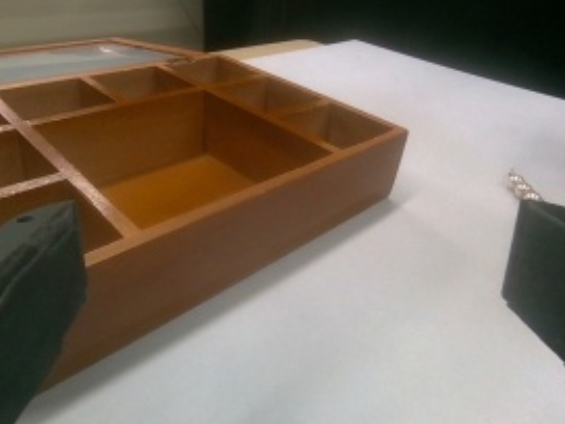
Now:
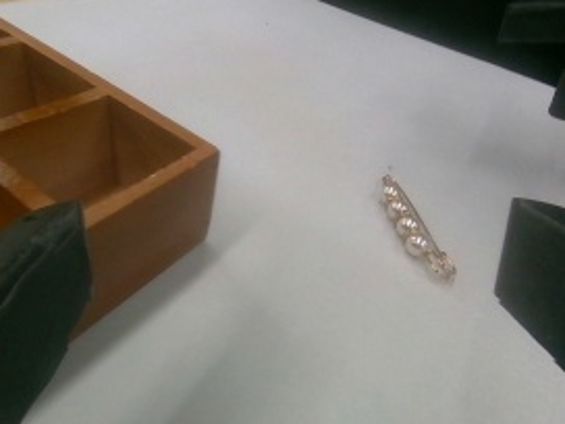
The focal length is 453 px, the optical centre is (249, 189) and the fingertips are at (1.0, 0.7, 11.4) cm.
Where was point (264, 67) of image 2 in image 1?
[402, 106]
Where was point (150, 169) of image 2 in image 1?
[355, 142]
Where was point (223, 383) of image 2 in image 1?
[407, 279]
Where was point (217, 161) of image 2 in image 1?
[406, 137]
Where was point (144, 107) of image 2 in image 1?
[355, 109]
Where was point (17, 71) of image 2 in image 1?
[261, 94]
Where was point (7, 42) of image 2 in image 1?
[258, 77]
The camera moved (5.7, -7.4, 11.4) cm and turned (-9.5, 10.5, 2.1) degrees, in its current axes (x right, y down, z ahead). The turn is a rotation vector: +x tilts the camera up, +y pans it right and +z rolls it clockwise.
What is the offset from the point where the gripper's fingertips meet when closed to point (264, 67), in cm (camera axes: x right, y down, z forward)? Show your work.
In image 1: (402, 106)
Lens distortion: small
Corrected for the turn = (402, 106) rotated by (9.5, -10.5, -2.1) degrees = (314, 26)
Disparity in x = 314 - 264 = 50 px
Pixels from centre = 314 - 249 = 65 px
Depth = (focal length × move right - pixels from centre × move ahead) / disparity = (453 × 5.7 - 65 × 11.4) / 50 = (2582.1 - 741) / 50 = 1841.1 / 50 = 36.8 cm
Right of the camera = (x - centre x) × depth / focal length = (264 - 249) × 36.8 / 453 = 1.2 cm
Down from the camera = (y - centre y) × depth / focal length = (67 - 189) × 36.8 / 453 = -9.9 cm
From the fingertips = (right, down, depth) - fingertips = (1.2, -9.9, 36.8) - (1.0, 0.7, 11.4) = (0.2, -10.6, 25.4) cm
Would the fingertips close on that exact spot? no
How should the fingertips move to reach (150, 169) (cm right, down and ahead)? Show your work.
In image 1: (355, 142)
Lens distortion: small
Corrected for the turn = (355, 142) rotated by (9.5, -10.5, -2.1) degrees = (269, 64)
Disparity in x = 269 - 150 = 119 px
Pixels from centre = 269 - 249 = 20 px
Depth = (focal length × move right - pixels from centre × move ahead) / disparity = (453 × 5.7 - 20 × 11.4) / 119 = (2582.1 - 228) / 119 = 2354.1 / 119 = 19.8 cm
Right of the camera = (x - centre x) × depth / focal length = (150 - 249) × 19.8 / 453 = -4.3 cm
Down from the camera = (y - centre y) × depth / focal length = (169 - 189) × 19.8 / 453 = -0.9 cm
From the fingertips = (right, down, depth) - fingertips = (-4.3, -0.9, 19.8) - (1.0, 0.7, 11.4) = (-5.3, -1.6, 8.4) cm
Would the fingertips close on that exact spot? no
